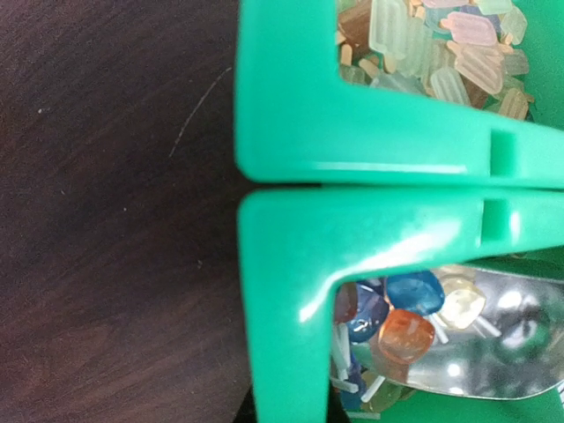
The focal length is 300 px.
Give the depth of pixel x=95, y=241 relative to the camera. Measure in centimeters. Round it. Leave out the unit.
14
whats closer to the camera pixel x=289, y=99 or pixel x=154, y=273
pixel x=289, y=99
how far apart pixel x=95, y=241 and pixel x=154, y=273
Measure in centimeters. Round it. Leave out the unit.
4
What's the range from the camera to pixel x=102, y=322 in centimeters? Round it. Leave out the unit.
15
